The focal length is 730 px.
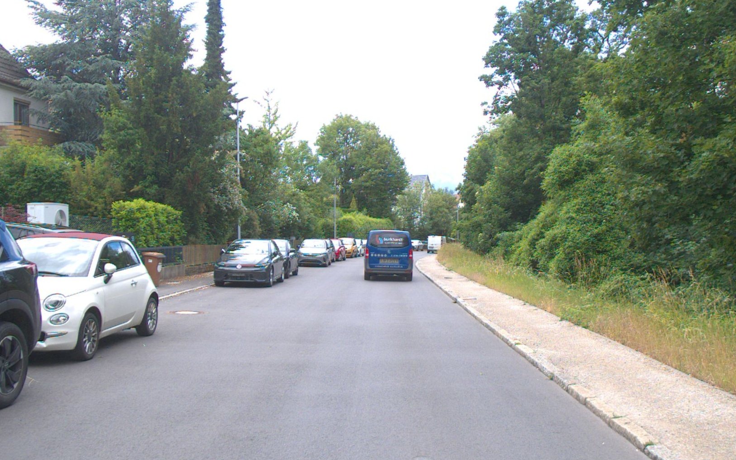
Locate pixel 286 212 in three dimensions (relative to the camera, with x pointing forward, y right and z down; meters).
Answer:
(49.34, -5.43, -1.12)

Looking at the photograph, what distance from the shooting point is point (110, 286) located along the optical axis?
968 centimetres

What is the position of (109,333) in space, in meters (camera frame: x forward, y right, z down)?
(9.76, -3.39, 1.30)

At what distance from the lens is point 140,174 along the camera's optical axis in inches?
1032

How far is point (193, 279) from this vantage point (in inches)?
983

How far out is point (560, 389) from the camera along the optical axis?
7632 millimetres

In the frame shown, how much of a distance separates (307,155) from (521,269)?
135ft

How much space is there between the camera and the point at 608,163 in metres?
15.2

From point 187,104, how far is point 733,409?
22.8 meters

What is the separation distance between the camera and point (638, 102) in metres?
15.7

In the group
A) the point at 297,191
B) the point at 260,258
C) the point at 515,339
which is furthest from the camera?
the point at 297,191

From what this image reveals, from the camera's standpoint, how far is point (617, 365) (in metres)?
8.72

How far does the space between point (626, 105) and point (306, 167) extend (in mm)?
48870

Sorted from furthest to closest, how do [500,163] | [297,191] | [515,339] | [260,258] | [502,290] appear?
[297,191]
[500,163]
[260,258]
[502,290]
[515,339]

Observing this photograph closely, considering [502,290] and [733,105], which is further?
[502,290]

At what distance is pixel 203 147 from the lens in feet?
86.9

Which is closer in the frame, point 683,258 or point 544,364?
point 544,364

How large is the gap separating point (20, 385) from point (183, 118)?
66.6 feet

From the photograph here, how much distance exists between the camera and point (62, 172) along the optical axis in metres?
27.3

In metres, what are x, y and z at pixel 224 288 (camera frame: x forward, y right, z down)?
(22.90, -4.46, 1.74)

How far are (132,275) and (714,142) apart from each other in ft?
32.5

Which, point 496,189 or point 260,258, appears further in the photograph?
point 496,189

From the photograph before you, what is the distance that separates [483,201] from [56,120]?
2430 cm
